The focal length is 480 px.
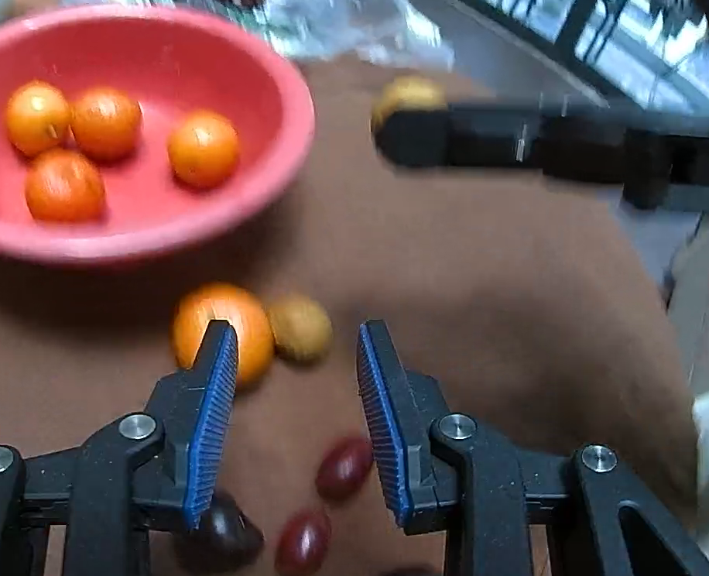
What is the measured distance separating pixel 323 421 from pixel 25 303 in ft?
0.451

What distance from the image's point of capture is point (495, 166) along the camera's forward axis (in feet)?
0.382

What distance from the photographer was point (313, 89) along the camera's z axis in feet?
1.080

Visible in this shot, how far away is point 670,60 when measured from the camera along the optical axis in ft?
7.667

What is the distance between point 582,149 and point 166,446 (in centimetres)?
10.3

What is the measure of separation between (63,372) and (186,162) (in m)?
0.117

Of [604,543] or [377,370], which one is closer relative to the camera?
[604,543]

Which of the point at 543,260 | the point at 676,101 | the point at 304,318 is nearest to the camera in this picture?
the point at 304,318

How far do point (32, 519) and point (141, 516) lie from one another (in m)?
0.021

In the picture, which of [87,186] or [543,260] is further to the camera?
[543,260]

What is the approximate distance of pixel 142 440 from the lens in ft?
0.248

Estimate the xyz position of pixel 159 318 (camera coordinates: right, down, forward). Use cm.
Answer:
(-8.3, 1.5, 19.2)

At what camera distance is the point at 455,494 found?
0.244ft

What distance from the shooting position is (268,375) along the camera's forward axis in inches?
7.63

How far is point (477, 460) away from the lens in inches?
3.04

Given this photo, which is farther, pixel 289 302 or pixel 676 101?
pixel 676 101

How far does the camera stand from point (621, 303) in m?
0.291

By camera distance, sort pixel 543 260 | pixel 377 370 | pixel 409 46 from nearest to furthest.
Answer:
pixel 377 370 < pixel 543 260 < pixel 409 46

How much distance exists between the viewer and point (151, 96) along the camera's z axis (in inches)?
10.02

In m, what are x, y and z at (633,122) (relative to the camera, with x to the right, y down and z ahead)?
(0.057, -0.030, 0.079)

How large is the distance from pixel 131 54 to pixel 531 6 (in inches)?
108.60

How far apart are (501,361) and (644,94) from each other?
8.632 ft

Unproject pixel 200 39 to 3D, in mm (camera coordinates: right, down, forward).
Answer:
(-87, -142, 238)
